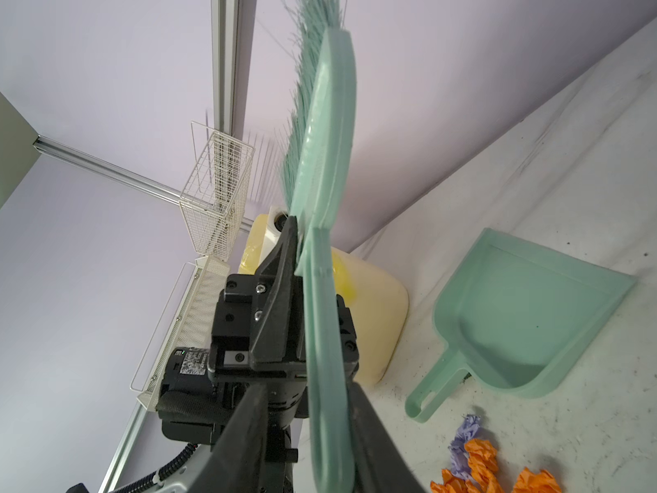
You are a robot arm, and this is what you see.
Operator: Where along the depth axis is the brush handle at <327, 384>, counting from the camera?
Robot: Roughly 3.1 inches
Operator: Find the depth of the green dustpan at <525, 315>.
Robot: Roughly 11.0 inches
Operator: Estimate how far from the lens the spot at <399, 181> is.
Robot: Roughly 21.6 inches
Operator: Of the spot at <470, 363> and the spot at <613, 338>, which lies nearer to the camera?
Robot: The spot at <613, 338>
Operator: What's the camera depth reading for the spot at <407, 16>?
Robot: Roughly 12.4 inches
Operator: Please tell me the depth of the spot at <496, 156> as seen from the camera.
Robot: Roughly 15.1 inches
